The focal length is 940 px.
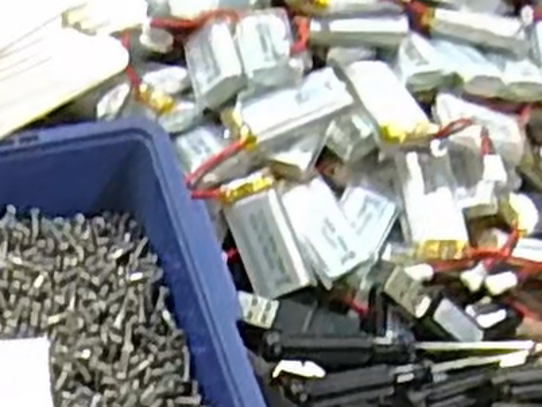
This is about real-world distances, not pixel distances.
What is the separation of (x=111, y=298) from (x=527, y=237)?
161mm

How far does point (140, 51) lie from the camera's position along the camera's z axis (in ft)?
1.191

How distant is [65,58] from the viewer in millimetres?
327

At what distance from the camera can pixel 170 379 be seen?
27.0 centimetres

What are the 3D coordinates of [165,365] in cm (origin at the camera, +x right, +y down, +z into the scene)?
(-3.1, 4.8, 27.4)

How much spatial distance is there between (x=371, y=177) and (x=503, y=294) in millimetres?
62

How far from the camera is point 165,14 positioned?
1.205ft

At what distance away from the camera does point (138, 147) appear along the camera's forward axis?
1.013ft

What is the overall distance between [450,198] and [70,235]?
0.446 feet

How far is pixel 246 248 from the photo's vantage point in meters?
0.326

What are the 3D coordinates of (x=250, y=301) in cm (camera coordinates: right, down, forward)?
(-0.7, 3.3, 32.2)

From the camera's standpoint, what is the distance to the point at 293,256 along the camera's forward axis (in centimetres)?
32.5

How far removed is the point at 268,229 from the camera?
32.5 cm

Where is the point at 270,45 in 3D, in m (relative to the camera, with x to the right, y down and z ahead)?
(-0.001, -0.057, 0.349)

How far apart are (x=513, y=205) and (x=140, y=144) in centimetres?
15.1

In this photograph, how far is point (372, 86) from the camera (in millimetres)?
357
